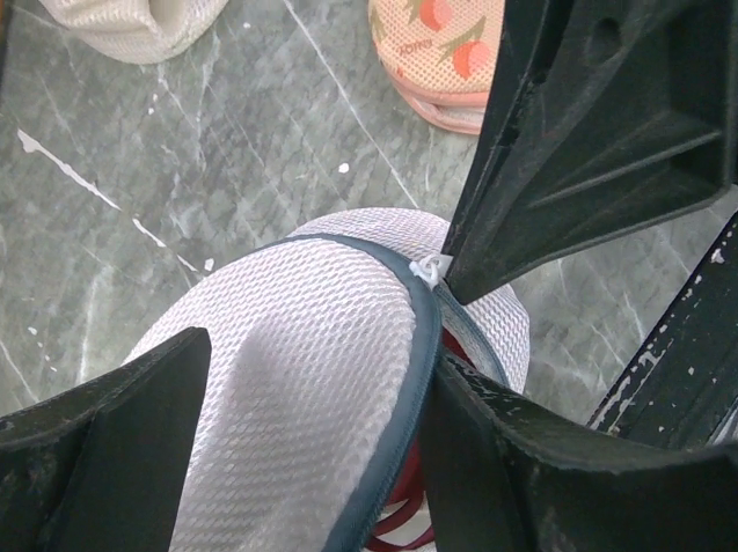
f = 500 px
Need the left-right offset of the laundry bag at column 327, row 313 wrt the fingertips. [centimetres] 0.6 centimeters right
